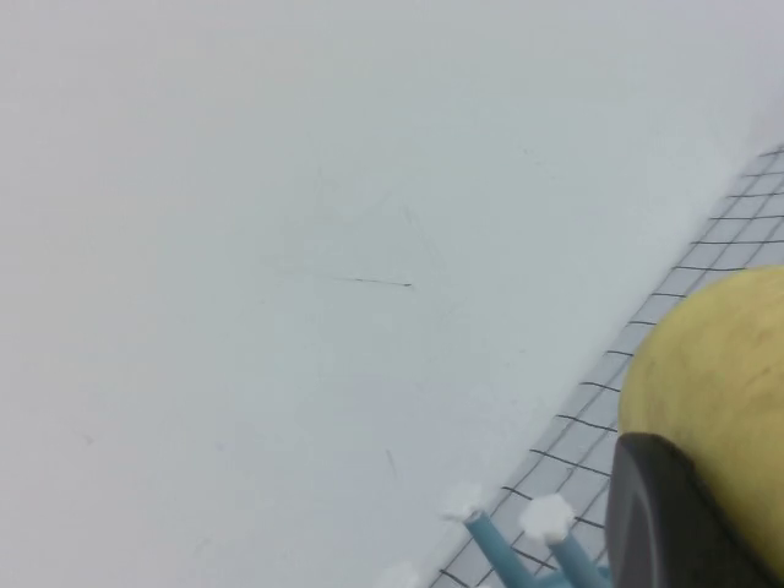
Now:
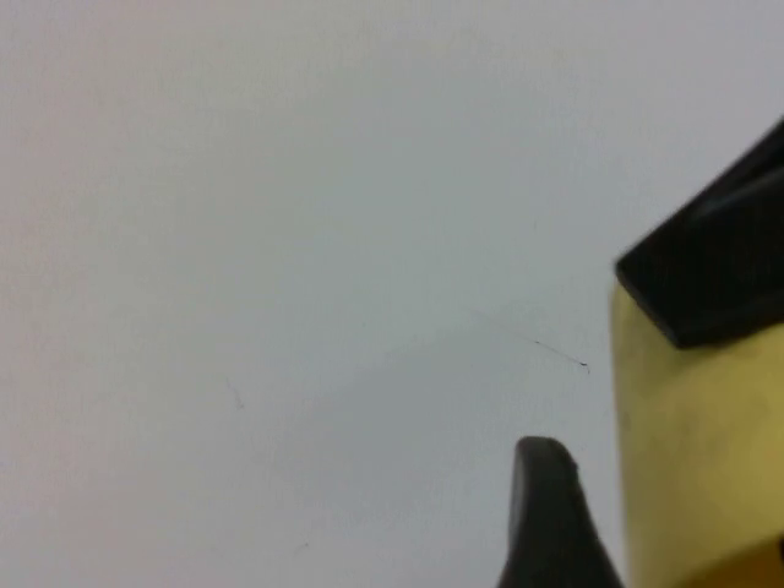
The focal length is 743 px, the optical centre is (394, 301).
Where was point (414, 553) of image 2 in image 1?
[296, 503]
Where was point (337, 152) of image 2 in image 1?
[92, 155]
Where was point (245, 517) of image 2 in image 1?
[120, 534]
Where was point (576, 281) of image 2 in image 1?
[372, 210]
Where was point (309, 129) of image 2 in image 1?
[53, 140]
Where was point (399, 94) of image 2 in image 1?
[139, 78]
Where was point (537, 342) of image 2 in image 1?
[352, 277]
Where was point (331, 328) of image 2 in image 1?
[146, 330]
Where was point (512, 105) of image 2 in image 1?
[259, 58]
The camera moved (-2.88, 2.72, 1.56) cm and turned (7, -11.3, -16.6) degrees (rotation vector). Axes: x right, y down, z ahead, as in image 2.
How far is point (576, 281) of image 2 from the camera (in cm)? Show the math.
Match in image 1: (372, 210)
Lens distortion: small
With the camera's turn undone = (372, 210) rotated by (-7, 11.3, 16.6) degrees = (532, 318)
Parallax in x = 532 - 576 = -44 px
Pixels from centre = 532 - 394 = 138 px
Depth = (focal length * move right - pixels from centre * move ahead) / parallax = (743 * (-2.88) - 138 * 1.56) / (-44) = (-2139.84 - 215.28) / (-44) = -2355.12 / (-44) = 53.5 cm
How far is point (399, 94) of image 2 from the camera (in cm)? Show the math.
Match in image 1: (139, 78)
Lens distortion: small
With the camera's turn undone = (139, 78) rotated by (-7, 11.3, 16.6) degrees = (353, 141)
Parallax in y = 141 - 94 = 47 px
Pixels from centre = 141 - 301 = -160 px
Depth = (focal length * move down - pixels from centre * move ahead) / parallax = (743 * 2.72 - (-160) * 1.56) / 47 = (2020.96 - (-249.6)) / 47 = 2270.56 / 47 = 48.3 cm
